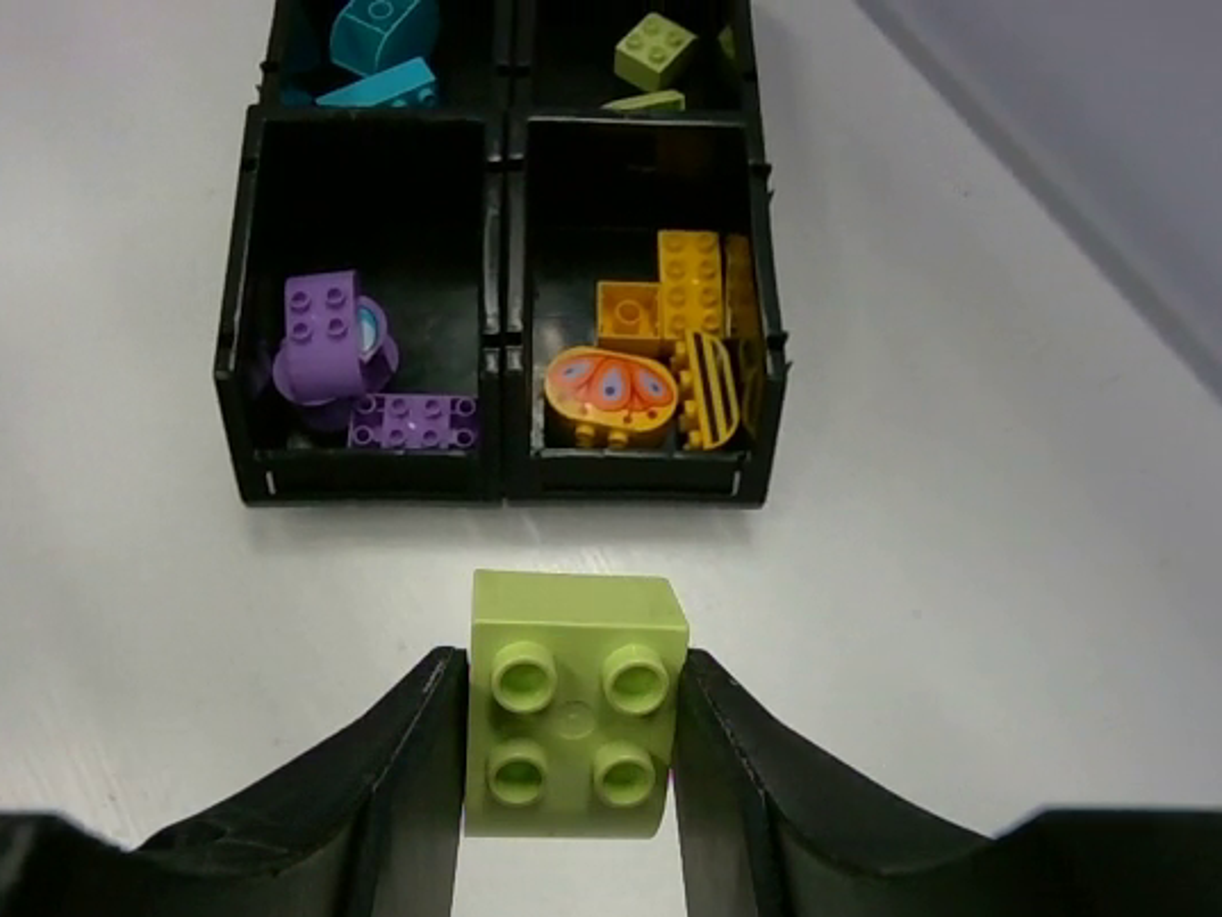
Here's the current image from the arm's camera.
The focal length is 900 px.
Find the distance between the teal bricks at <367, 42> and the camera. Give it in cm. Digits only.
48

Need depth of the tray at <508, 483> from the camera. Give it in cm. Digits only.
40

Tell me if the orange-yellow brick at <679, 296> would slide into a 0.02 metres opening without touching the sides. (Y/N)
N.

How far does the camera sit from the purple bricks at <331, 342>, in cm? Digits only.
40

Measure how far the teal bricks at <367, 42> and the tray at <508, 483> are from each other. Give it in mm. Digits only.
271

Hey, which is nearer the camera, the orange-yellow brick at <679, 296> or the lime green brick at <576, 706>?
lime green brick

